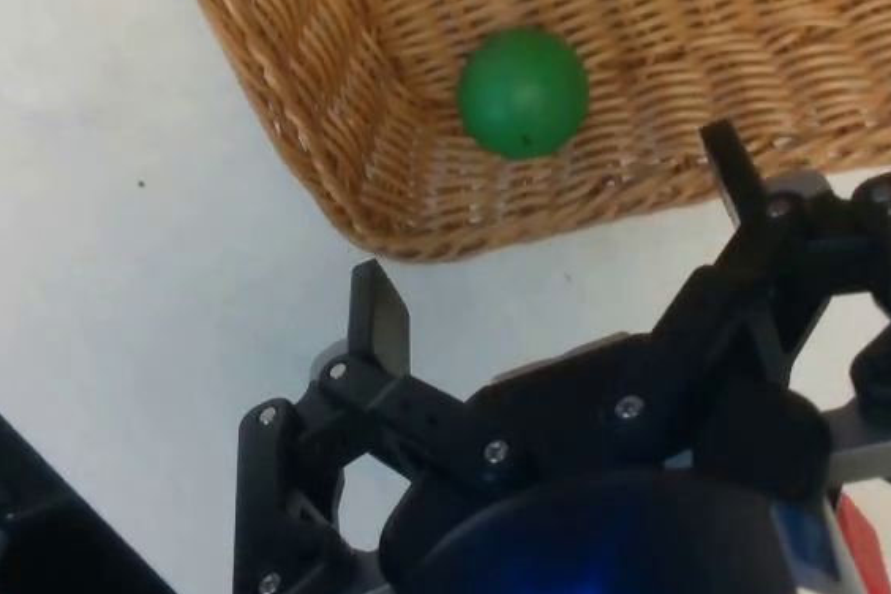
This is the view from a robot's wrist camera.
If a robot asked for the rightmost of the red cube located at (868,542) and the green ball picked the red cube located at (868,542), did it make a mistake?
no
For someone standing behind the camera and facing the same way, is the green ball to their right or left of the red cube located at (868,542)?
left
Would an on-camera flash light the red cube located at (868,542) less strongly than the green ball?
yes
